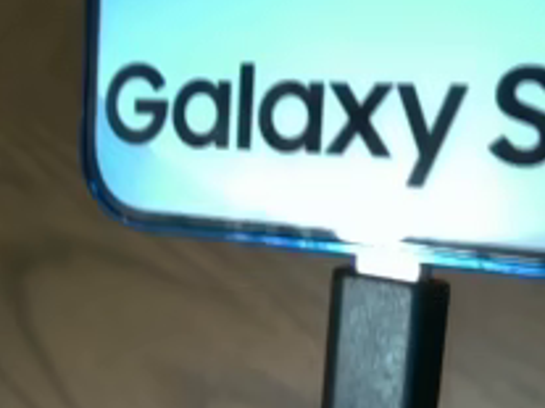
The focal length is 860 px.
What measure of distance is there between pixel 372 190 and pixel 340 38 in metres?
0.015

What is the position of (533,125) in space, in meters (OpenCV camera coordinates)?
(0.023, -0.007, 0.075)

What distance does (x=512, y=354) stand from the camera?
0.876ft

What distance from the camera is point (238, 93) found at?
0.089 metres

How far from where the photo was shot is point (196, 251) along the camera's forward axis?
1.106 feet

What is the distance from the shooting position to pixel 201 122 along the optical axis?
0.300ft

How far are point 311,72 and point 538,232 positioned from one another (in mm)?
27

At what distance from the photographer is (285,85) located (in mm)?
87

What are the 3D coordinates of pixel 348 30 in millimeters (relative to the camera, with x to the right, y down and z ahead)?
(8, -17, 84)

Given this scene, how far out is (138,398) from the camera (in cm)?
33.6

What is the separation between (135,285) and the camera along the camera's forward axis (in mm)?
349

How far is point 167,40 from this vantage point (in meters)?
0.093

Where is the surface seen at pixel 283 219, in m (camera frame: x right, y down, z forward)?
(0.001, 0.002, 0.087)

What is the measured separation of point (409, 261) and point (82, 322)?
29.3 cm

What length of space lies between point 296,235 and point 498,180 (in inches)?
0.84

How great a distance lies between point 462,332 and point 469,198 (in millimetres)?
208

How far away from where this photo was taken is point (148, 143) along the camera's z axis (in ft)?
0.310
